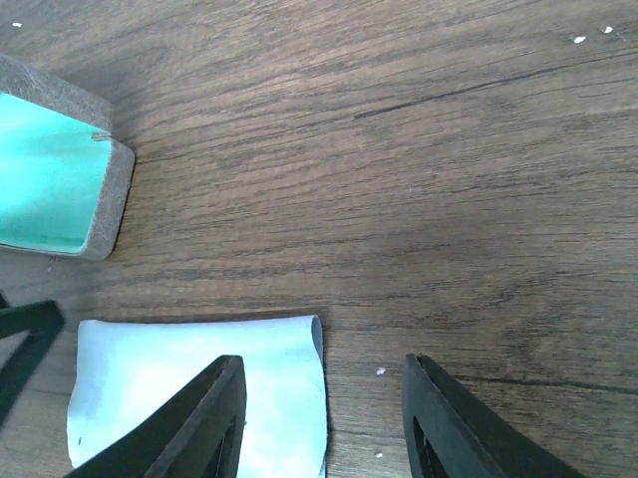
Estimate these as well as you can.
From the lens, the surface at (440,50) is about 6.1 inches away.
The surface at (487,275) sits 5.1 inches from the camera.
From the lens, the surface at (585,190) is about 4.8 inches away.
